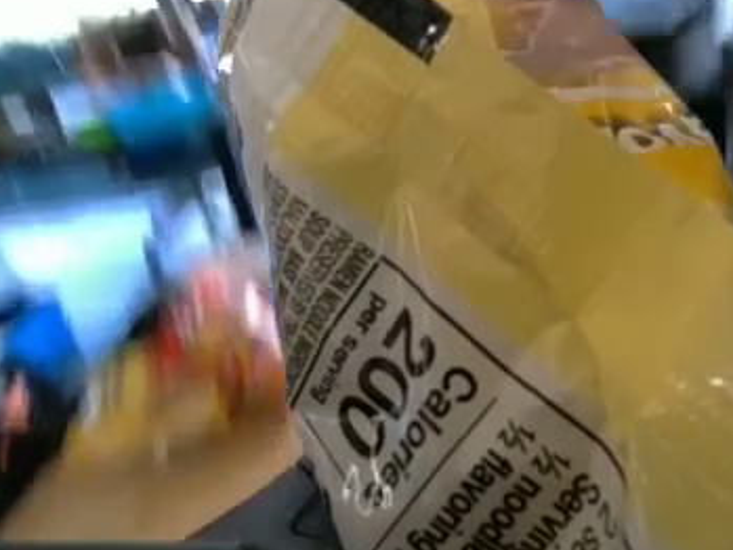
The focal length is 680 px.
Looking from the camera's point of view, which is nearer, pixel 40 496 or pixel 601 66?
pixel 601 66

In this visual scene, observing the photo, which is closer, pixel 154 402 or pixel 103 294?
pixel 154 402

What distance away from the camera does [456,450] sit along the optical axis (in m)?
0.060

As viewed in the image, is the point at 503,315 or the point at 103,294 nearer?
the point at 503,315

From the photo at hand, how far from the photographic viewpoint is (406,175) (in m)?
0.068

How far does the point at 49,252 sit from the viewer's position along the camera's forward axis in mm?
3476

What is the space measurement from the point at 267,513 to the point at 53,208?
412.3 centimetres

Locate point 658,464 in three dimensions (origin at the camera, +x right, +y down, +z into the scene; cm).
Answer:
(2.3, 1.5, 5.0)

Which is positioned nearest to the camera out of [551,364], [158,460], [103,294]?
[551,364]

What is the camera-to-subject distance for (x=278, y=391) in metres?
0.535

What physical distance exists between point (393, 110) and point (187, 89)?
2069 millimetres

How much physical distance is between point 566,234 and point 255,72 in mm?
40

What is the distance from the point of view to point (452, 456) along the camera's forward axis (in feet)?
0.197

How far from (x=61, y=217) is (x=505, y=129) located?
4105 millimetres

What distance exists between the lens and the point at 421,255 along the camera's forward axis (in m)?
0.064

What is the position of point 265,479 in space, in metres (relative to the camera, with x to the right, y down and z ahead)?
(-0.068, 0.141, 0.477)

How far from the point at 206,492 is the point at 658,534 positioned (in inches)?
18.51

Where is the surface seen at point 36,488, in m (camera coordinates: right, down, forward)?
(-0.244, 0.159, 0.532)

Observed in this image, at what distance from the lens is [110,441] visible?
50.1 centimetres

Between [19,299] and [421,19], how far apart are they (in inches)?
111.26

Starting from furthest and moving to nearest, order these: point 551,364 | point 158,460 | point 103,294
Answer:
point 103,294 > point 158,460 > point 551,364

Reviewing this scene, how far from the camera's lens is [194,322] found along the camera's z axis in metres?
0.545

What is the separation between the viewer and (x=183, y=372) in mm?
518
